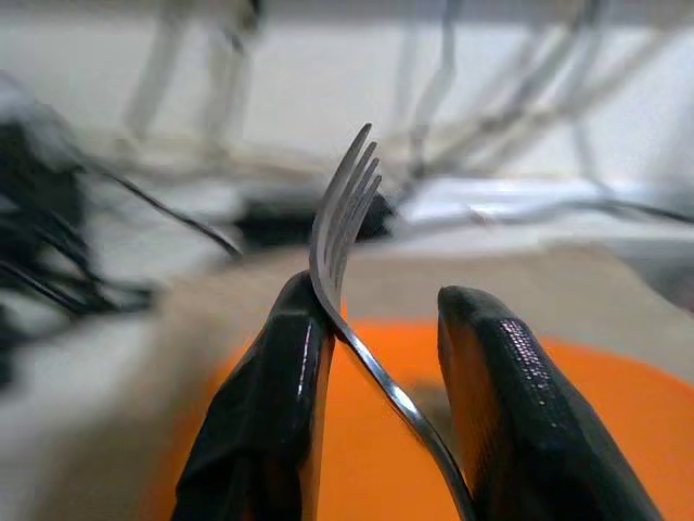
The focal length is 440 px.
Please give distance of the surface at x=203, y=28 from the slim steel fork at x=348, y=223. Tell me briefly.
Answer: About 13.7 inches apart.
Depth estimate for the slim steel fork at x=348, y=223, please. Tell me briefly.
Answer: Estimated at 4.2 inches.
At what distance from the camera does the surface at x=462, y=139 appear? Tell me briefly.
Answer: Roughly 16.8 inches.
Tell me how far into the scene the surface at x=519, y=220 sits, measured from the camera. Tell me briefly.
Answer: Estimated at 17.3 inches.
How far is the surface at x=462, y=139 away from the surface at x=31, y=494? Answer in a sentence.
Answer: They're about 16.0 inches apart.
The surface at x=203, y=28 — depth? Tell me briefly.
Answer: 14.5 inches or so.
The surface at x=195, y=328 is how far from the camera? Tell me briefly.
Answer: About 9.8 inches from the camera.
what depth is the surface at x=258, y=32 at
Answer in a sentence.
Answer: That's 14.7 inches.
